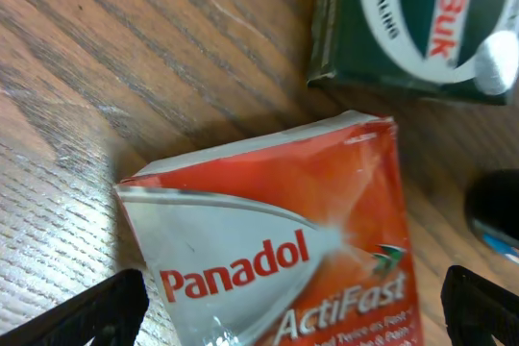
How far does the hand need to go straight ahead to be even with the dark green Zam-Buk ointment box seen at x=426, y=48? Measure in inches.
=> 0.9 in.
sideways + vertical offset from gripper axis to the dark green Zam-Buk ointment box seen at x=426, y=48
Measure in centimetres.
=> Right by 4.0 cm, up by 6.5 cm.
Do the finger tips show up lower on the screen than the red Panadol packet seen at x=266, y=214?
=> Yes.
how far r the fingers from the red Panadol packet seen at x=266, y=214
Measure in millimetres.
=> 30 mm.
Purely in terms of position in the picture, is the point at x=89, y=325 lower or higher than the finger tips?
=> Lower.
